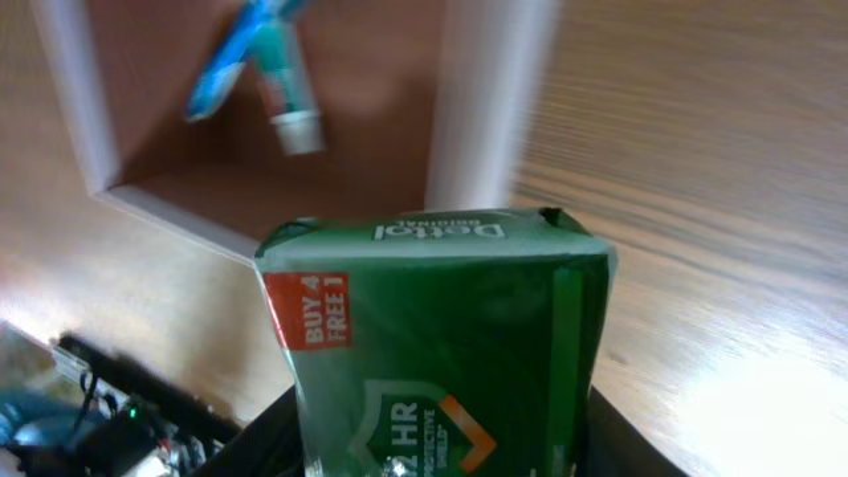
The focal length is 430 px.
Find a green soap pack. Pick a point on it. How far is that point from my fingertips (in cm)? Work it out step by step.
Where the fingertips would meet: at (419, 395), depth ≈ 9.5 cm
Green soap pack: at (437, 306), depth ≈ 6.1 cm
Forward = object depth − fingertip depth = 6.1 − 9.5 = -3.4 cm
Right of the fingertips ≈ 0.3 cm
Down from the fingertips ≈ -2.5 cm
Distance = √(forward² + right² + down²) = √((-3.4)² + 0.3² + (-2.5)²) = 4.2 cm
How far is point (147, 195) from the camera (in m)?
0.225
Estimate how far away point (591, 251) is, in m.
0.062
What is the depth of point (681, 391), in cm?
22.2
